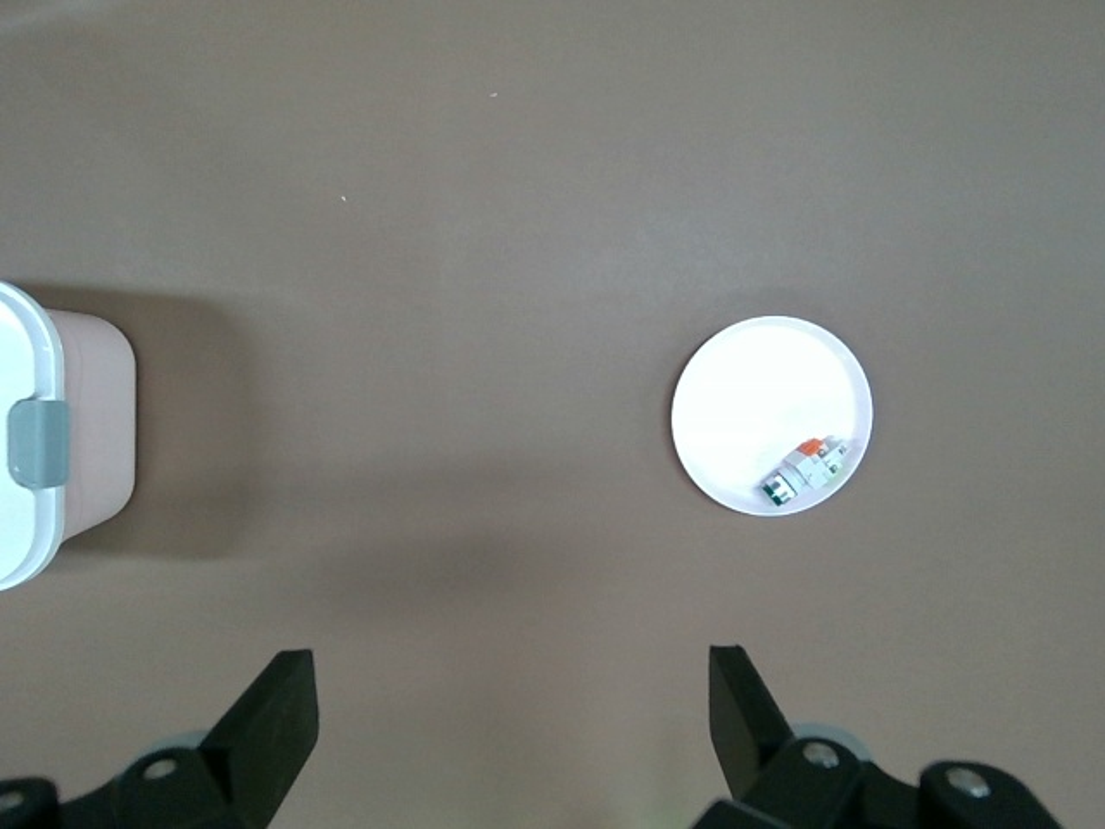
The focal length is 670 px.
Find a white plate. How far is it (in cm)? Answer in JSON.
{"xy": [772, 384], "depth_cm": 62.3}
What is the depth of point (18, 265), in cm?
62.6
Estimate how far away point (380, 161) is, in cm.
61.2
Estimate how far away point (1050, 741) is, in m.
0.659
